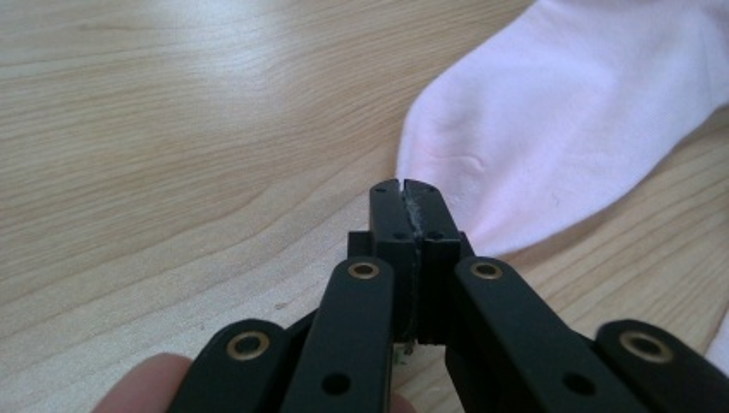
* **the sock @ 551,129 depth (inches):** 5.3
* **the point at 480,107 camera depth (inches):** 5.2
* **farther item, the point at 628,198 vs the point at 18,238:** point at 628,198
